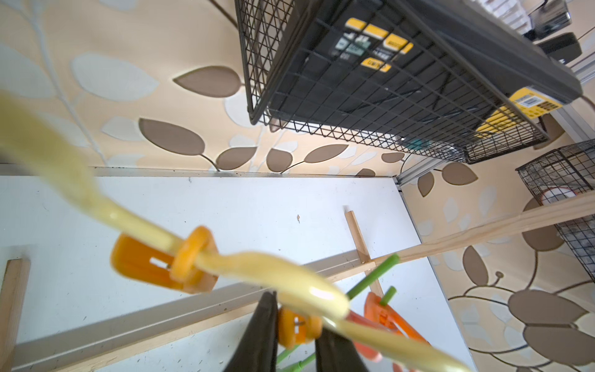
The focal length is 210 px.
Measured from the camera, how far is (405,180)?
31.47 inches

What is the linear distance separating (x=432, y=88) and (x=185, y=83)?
29.1 centimetres

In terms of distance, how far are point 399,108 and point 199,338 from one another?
40.3 centimetres

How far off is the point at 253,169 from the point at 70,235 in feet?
1.068

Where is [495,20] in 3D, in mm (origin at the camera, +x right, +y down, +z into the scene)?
(107, -84, 112)

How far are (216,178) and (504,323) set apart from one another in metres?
0.855

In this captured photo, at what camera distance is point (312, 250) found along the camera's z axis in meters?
0.486

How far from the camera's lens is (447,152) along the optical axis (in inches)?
10.16

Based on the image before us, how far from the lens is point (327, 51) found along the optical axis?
9.5 centimetres

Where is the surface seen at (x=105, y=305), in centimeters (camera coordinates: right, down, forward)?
(-27.4, 16.2, 29.7)

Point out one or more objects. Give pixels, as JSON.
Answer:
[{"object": "orange clothespin", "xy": [297, 325]}]

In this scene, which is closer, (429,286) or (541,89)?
(541,89)

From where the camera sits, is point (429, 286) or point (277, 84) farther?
point (429, 286)

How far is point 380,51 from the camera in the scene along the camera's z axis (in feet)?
0.325

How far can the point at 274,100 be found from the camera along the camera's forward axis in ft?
0.406

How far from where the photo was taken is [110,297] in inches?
11.89

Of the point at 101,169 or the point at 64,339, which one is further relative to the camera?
the point at 101,169

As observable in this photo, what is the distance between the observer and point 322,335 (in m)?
0.070
